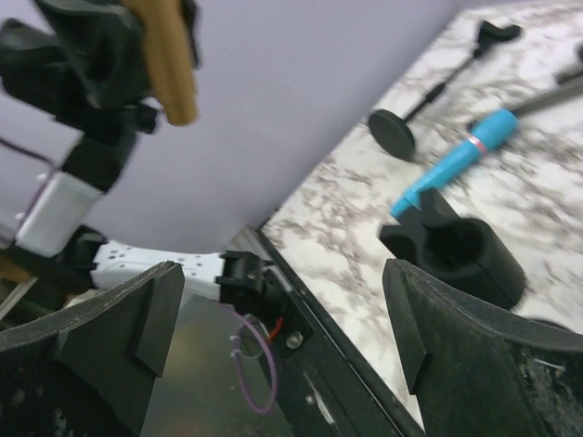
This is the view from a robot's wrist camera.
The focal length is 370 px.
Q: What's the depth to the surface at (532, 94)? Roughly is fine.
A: 583 millimeters.
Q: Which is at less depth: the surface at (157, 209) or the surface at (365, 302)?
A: The surface at (365, 302).
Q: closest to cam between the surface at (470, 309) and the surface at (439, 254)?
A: The surface at (470, 309).
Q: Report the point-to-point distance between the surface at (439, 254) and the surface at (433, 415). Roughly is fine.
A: 139 millimeters.
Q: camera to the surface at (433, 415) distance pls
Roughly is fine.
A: 103 millimeters.
